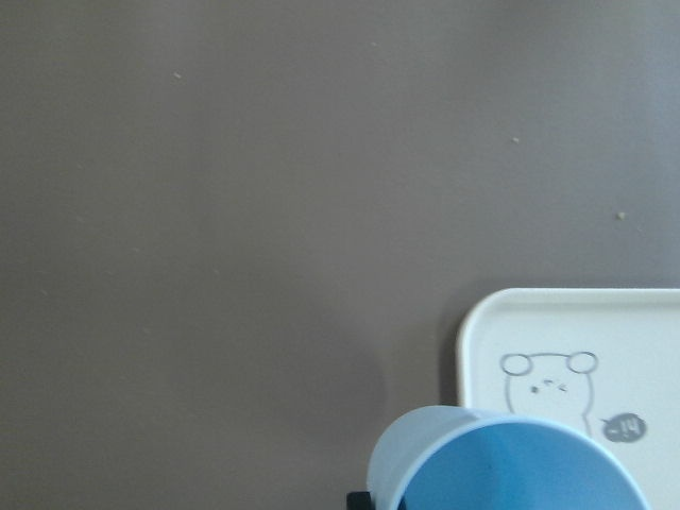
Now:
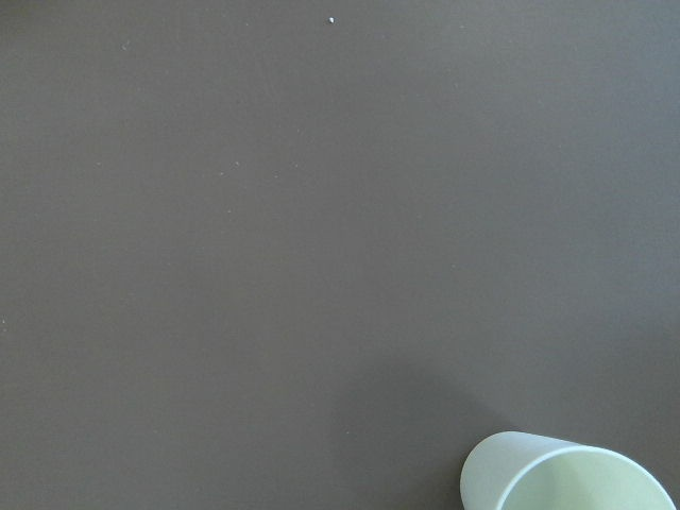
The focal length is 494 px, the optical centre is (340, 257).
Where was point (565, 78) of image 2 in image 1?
[191, 307]
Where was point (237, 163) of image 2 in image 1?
out of view
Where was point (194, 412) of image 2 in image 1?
out of view
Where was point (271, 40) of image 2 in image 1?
out of view
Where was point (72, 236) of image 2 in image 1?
out of view
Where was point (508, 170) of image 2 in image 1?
[76, 417]
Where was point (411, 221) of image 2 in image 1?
out of view
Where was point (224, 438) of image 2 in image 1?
out of view
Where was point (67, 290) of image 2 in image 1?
out of view
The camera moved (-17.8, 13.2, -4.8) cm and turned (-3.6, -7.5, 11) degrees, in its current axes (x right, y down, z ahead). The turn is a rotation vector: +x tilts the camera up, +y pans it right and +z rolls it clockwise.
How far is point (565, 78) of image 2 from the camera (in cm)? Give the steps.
In image 1: (191, 307)
Lens distortion: small
Without the rotation = (191, 307) rotated by (3.6, 7.5, -11) degrees = (268, 295)
Shift in x = 268 - 565 = -297 px
Pixels from centre = 268 - 340 = -72 px
Depth = (focal length * move right - pixels from centre * move ahead) / shift = (494 * (-17.8) - (-72) * (-4.8)) / (-297) = (-8793.2 - 345.6) / (-297) = -9138.8 / (-297) = 30.8 cm
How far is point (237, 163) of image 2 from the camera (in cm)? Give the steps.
In image 1: out of view, so can't triangulate
Estimated depth ~ 29.4 cm
